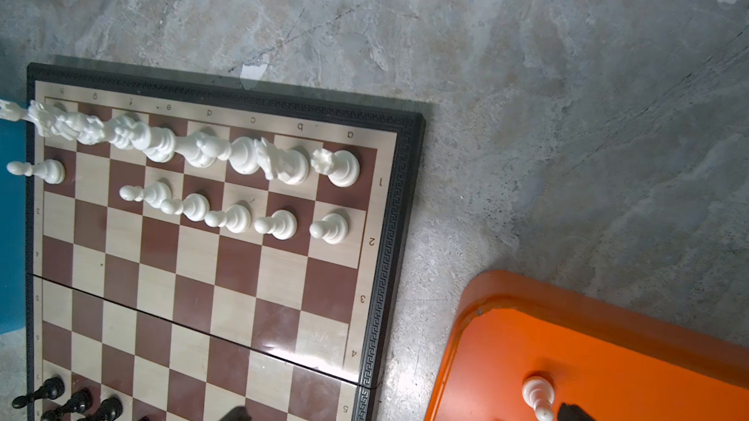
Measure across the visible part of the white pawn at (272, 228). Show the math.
True span ≈ 2.2 cm
Endpoints: (260, 233), (296, 219)
Apparent span = √((296 - 260)² + (233 - 219)²) = 39 px
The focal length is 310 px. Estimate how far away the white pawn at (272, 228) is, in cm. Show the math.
Distance from the camera = focal length × true span / apparent span = 310 × 2.2 / 39 = 17.5 cm
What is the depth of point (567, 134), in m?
0.16
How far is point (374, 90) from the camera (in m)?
0.18
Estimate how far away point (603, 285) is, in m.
0.16
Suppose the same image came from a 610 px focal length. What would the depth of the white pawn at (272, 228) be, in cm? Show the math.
Distance from the camera = focal length × true span / apparent span = 610 × 2.2 / 39 = 34.4 cm
